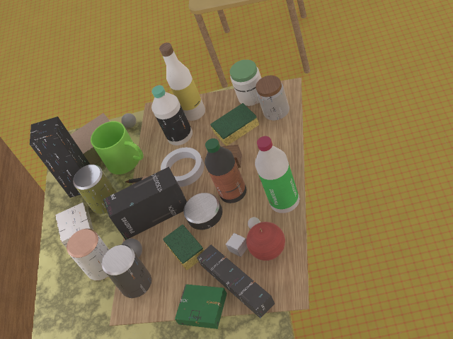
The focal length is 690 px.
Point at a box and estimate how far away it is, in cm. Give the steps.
Position in the image: (146, 203)
Opposite edges: (112, 220), (179, 187)
Size in pixels = √((179 − 112)² + (220 − 187)²) = 75 px
Real size ≈ 16.9 cm
Distance = focal length × real size ÷ size in pixels = 690 × 16.9 ÷ 75 = 155.5 cm
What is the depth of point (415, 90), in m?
2.815
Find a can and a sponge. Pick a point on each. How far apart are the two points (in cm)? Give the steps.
Can: pixel (127, 271), depth ≈ 141.5 cm
Sponge: pixel (184, 246), depth ≈ 150.0 cm
Offset across the image ≈ 12.0 cm
Depth offset = 150.0 − 141.5 = 8.5 cm
Straight-line distance = √(offset across the image² + depth offset²) = √(12.0² + 8.5²) = 14.7 cm
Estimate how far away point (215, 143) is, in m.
1.466
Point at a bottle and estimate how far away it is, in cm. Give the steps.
Position in the image: (224, 172)
Opposite edges: (210, 176), (236, 164)
Size in pixels = √((236 − 210)² + (176 − 164)²) = 29 px
Real size ≈ 6.4 cm
Distance = focal length × real size ÷ size in pixels = 690 × 6.4 ÷ 29 = 152.3 cm
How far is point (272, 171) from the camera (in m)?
1.414
